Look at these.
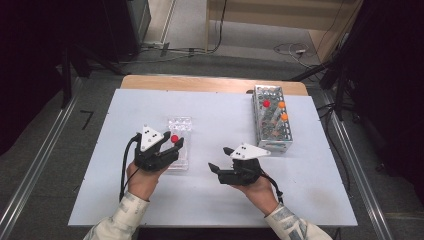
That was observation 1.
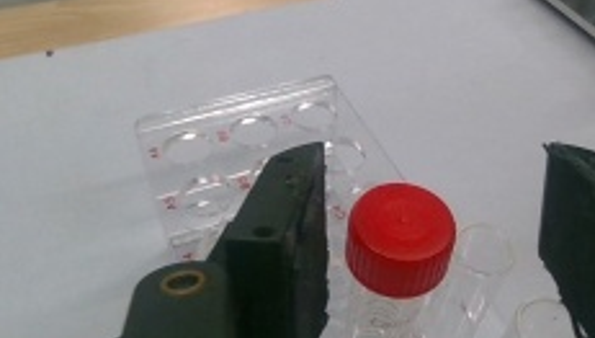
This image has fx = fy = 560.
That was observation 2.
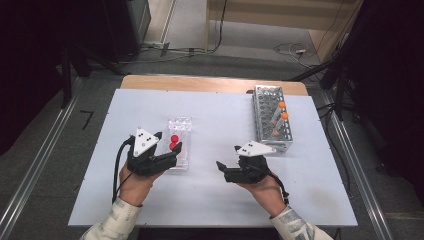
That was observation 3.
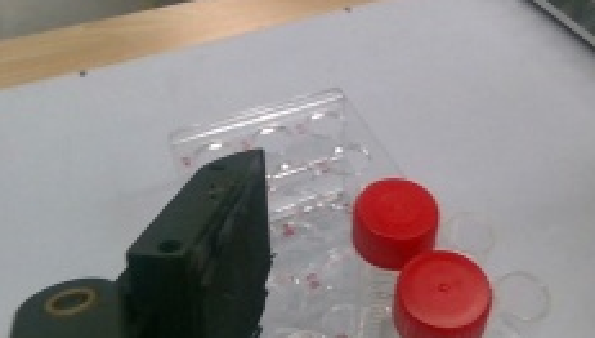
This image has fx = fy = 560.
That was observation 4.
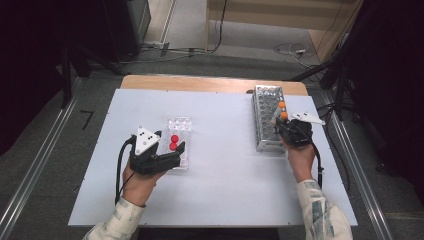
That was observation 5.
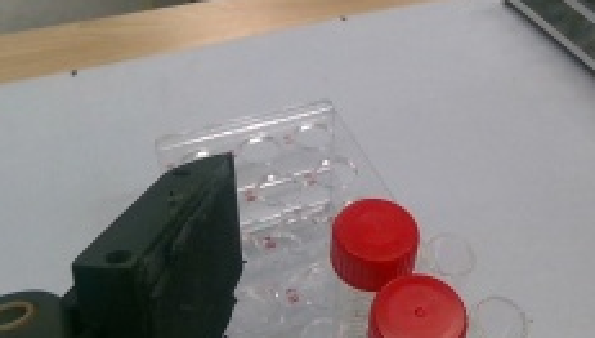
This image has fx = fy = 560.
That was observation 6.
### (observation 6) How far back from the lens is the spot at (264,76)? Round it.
15 in

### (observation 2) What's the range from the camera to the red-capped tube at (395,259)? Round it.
4 in

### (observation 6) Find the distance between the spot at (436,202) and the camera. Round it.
12 in

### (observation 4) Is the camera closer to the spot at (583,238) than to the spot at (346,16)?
yes

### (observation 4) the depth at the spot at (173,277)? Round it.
3 in

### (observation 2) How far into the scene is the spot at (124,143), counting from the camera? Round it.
12 in

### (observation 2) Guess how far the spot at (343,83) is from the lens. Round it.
14 in

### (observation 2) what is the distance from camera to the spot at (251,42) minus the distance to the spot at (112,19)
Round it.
-2 in

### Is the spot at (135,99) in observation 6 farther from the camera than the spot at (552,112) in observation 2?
yes

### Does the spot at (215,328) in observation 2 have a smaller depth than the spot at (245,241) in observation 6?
yes

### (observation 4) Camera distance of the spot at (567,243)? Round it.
11 in

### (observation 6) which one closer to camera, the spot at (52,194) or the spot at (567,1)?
the spot at (52,194)

